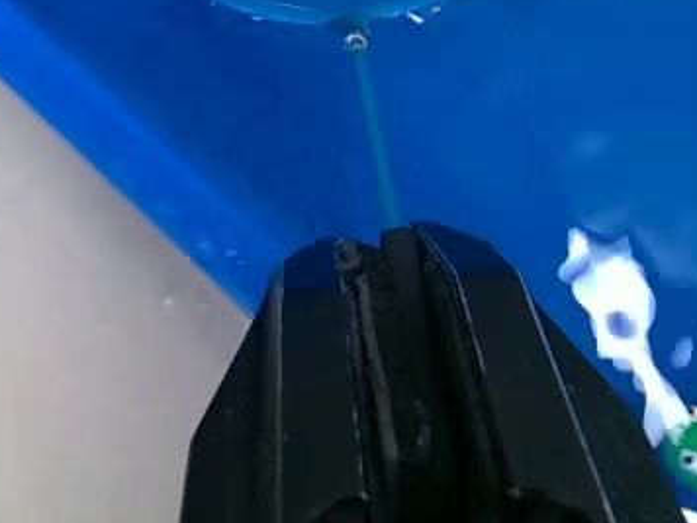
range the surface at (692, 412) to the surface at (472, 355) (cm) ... 9.4
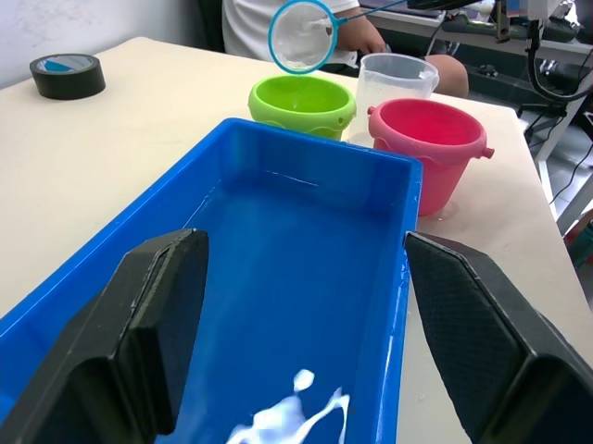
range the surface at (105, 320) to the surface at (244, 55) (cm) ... 101.9
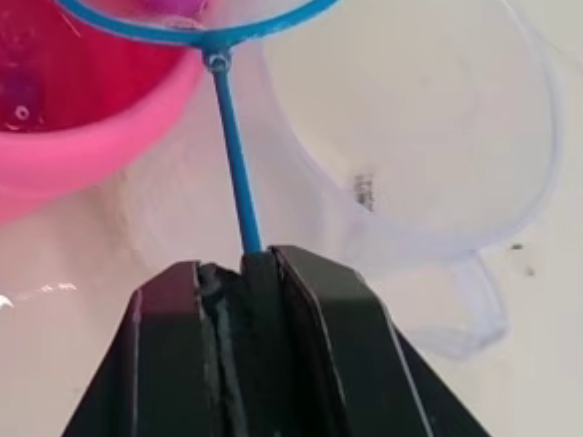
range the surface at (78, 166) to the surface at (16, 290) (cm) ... 7.8
